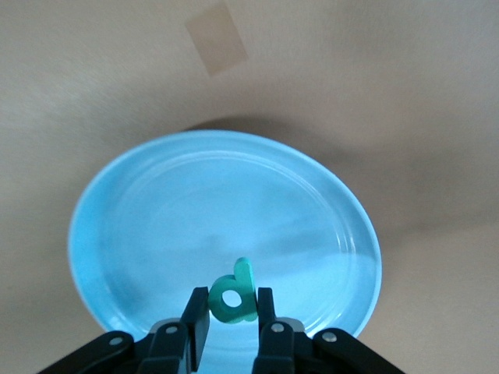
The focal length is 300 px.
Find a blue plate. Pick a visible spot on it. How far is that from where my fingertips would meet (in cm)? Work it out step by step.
Where the fingertips would meet: pixel (232, 304), depth ≈ 16.4 cm
Blue plate: pixel (192, 202), depth ≈ 19.0 cm
Ahead = object depth - fingertip depth = 19.0 - 16.4 = 2.6 cm
Right of the fingertips ≈ -2.7 cm
Down from the fingertips ≈ -5.5 cm
Straight-line distance = sqrt(ahead^2 + right^2 + down^2) = sqrt(2.6^2 + (-2.7)^2 + (-5.5)^2) = 6.7 cm
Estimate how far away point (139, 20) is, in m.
0.16
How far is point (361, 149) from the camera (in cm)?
17.5
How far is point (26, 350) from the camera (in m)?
0.27
